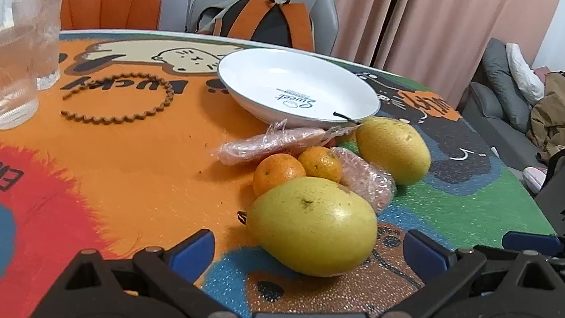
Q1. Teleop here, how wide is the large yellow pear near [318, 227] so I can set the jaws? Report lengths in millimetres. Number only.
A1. 76

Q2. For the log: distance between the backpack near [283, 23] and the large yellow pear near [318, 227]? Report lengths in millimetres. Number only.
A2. 774

